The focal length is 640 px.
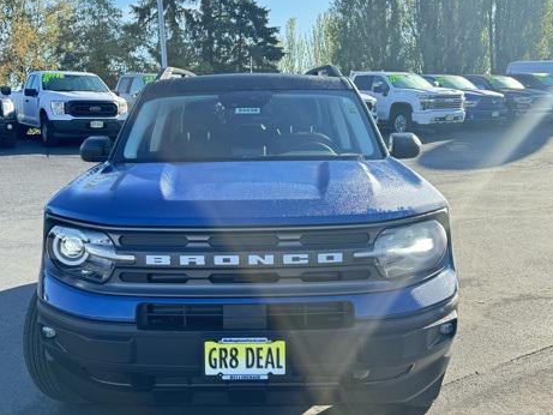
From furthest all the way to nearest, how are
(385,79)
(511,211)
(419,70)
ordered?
(419,70)
(385,79)
(511,211)

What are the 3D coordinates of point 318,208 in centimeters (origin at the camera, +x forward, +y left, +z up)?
(268, -17, 0)

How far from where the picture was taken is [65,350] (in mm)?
2645

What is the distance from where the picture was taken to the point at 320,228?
8.57 feet

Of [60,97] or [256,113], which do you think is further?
[60,97]

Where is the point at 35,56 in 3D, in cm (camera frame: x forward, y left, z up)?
(3803, 1450, 906)

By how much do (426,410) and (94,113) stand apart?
537 inches

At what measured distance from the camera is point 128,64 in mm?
39918

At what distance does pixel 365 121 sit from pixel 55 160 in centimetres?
1112

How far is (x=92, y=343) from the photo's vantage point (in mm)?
2552

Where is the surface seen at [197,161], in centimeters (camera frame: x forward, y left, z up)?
(360, 45, 26)

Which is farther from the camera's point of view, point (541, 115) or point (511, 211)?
point (541, 115)

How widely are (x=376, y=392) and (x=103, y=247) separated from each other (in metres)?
1.29

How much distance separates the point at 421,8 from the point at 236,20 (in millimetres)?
10956

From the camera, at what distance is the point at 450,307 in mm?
2800

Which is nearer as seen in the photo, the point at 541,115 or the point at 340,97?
the point at 340,97

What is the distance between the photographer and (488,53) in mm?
38632

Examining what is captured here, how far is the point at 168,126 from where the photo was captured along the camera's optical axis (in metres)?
4.18

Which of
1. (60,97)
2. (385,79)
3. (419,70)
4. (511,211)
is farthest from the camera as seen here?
(419,70)

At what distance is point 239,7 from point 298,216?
3851 cm

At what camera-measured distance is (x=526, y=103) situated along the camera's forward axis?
21720mm

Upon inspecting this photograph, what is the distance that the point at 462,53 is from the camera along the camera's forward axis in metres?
36.9

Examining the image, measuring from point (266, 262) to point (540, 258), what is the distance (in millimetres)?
4615
